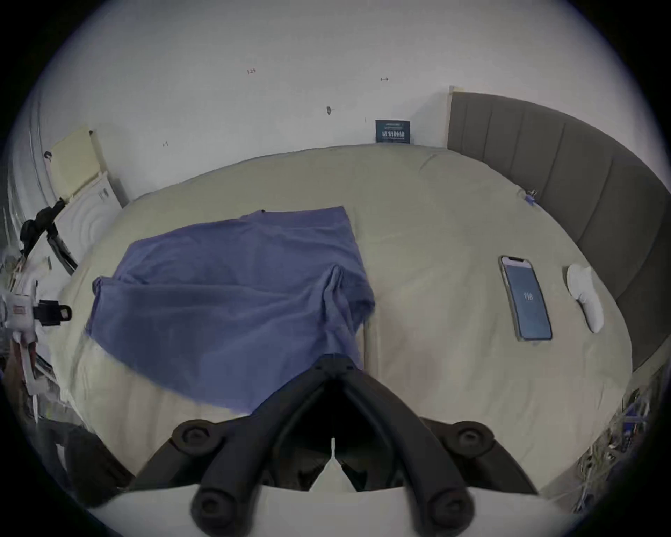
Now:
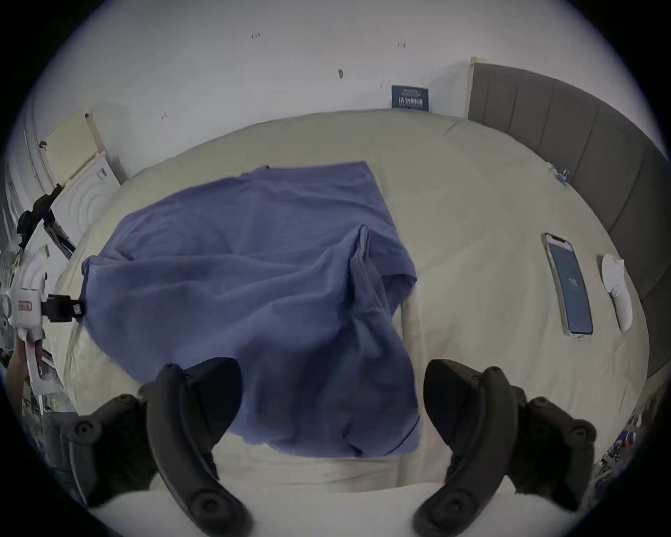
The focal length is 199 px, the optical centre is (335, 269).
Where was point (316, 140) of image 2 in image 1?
[305, 183]
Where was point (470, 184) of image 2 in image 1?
[434, 218]
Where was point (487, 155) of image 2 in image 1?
[456, 187]
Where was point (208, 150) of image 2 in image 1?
[209, 185]
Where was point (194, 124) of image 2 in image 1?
[194, 154]
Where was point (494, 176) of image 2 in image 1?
[459, 208]
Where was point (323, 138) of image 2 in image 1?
[311, 181]
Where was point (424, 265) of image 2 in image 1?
[385, 290]
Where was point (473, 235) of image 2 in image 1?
[429, 264]
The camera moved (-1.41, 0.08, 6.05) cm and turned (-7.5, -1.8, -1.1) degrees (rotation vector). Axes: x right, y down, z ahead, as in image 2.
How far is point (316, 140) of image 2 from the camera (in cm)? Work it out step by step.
Same point in image 1: (305, 183)
Lens distortion: too large to triangulate
Estimated depth ~ 33.6 cm
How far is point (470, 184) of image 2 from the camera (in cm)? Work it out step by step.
Same point in image 1: (434, 218)
Lens distortion: too large to triangulate
Estimated depth ~ 22.4 cm
